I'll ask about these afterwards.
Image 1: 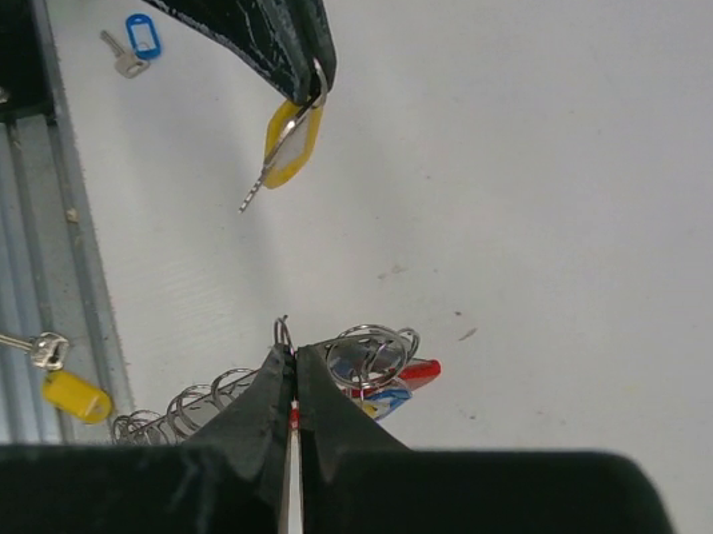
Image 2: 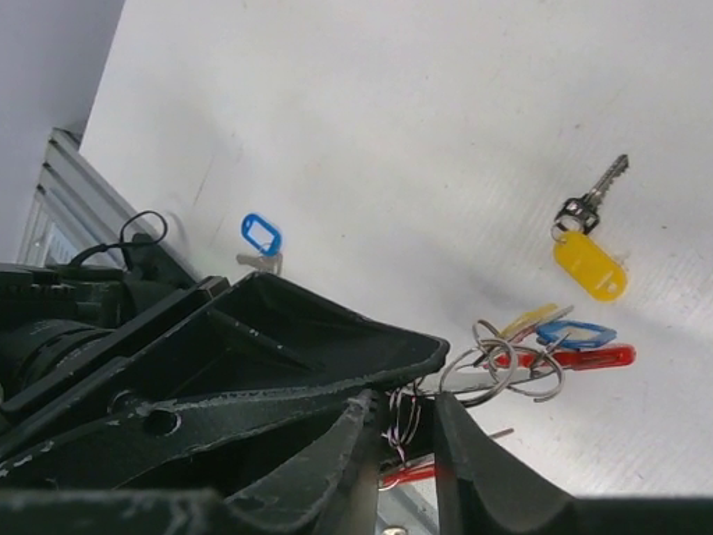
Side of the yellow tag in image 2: right.
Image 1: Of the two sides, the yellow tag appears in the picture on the left.
